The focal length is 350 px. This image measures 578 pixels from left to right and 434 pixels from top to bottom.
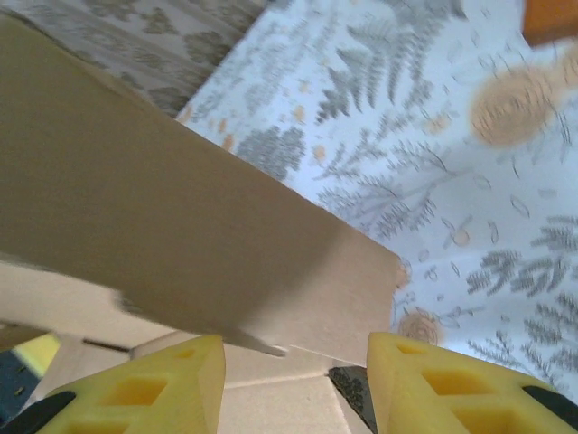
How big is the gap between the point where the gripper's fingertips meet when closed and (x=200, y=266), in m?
0.037

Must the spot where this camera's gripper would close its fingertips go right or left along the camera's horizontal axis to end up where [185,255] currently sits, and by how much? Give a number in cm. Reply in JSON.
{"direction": "left", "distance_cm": 3.2}

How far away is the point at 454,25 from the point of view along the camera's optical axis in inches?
9.11

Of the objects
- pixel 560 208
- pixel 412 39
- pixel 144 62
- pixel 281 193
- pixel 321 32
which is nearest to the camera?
pixel 281 193

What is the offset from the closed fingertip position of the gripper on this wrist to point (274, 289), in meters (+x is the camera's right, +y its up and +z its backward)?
(-0.007, 0.010, -0.030)

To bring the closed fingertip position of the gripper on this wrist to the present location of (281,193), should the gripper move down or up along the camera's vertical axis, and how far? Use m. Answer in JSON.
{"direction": "up", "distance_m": 0.044}

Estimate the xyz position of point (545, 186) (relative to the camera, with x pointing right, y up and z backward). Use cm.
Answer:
(12.9, 1.5, -17.7)

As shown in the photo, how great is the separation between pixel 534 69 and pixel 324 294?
0.170 meters

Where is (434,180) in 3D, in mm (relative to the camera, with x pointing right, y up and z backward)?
(92, 23, -225)

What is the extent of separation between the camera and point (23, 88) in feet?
0.256

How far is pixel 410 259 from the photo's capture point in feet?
0.754

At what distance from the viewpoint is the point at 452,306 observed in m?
0.204

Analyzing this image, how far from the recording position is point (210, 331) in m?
0.108

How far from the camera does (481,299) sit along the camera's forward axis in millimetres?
192

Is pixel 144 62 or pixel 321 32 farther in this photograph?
pixel 144 62

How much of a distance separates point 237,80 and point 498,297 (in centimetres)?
40.2

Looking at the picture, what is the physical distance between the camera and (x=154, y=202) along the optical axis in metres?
0.096

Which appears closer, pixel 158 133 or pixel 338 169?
pixel 158 133

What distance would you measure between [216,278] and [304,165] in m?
0.233

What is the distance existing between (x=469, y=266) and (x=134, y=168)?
18.3 cm

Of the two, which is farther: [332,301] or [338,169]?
[338,169]

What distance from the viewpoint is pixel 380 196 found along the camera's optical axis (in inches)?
10.08

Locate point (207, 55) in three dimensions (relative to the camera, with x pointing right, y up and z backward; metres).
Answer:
(-0.126, 0.240, -0.523)

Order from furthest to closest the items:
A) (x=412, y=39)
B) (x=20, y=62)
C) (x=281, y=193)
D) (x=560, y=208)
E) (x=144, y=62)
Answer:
(x=144, y=62)
(x=412, y=39)
(x=560, y=208)
(x=281, y=193)
(x=20, y=62)

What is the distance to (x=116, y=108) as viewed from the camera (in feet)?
0.295

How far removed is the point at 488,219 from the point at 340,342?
115 millimetres

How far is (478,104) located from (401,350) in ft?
0.609
